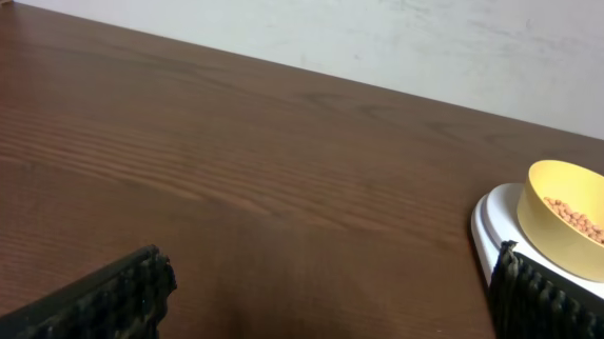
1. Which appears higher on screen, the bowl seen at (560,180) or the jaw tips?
The bowl seen at (560,180) is higher in the picture.
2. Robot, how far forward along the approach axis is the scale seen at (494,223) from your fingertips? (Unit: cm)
Around 18.4 centimeters forward.
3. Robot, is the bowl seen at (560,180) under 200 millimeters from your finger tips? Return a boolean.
false
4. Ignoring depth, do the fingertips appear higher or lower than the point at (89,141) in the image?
In the image, the fingertips appear lower than the point at (89,141).
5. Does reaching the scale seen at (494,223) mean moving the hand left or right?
I'd say right.
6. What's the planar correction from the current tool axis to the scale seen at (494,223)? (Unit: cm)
Move the gripper 14.9 centimeters right and 12.9 centimeters down.
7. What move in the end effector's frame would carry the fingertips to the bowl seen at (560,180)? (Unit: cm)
In the tool frame, the offset from the fingertips to the bowl seen at (560,180) is 22.5 centimeters right, 10.5 centimeters down and 22.1 centimeters forward.
